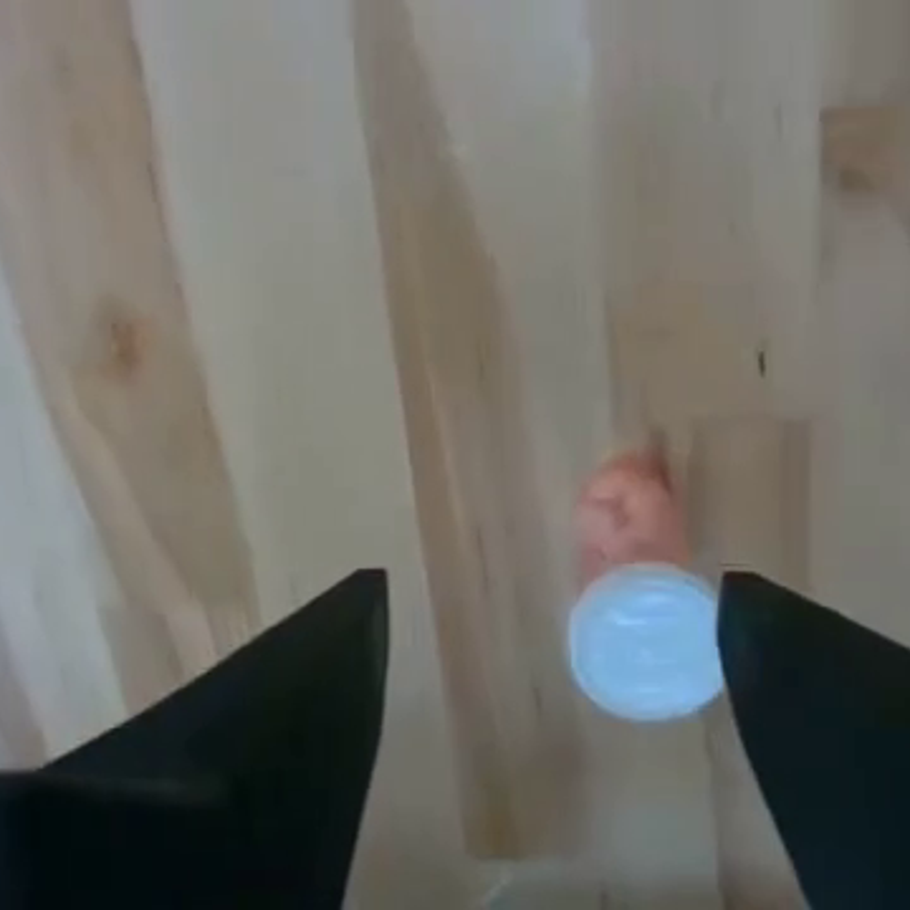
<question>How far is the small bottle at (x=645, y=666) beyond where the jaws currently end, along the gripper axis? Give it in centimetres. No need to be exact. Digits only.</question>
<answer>2</answer>
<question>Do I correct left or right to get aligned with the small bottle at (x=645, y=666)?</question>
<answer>right</answer>
